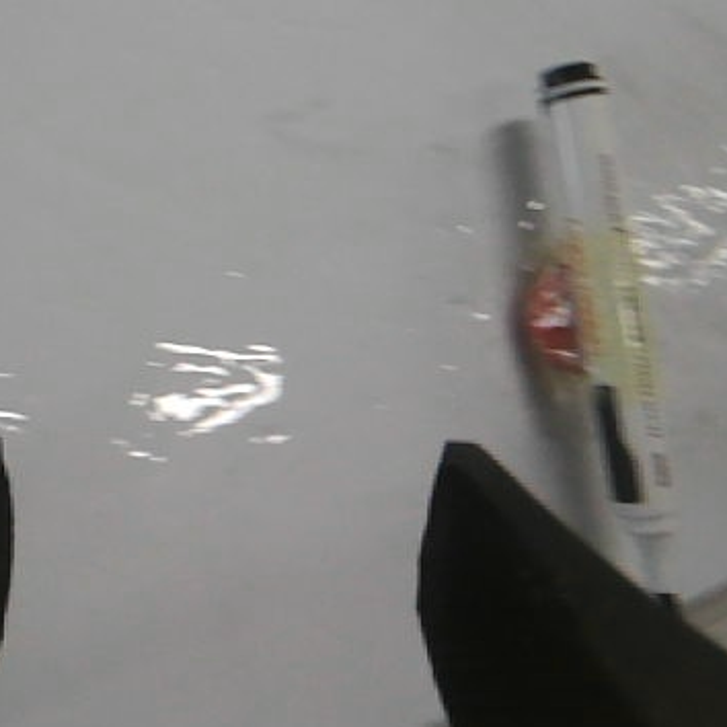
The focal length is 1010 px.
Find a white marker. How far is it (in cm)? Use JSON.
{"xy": [613, 323], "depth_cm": 24.4}
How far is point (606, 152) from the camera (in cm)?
25.1
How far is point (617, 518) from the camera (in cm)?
24.3
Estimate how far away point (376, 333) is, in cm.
25.1
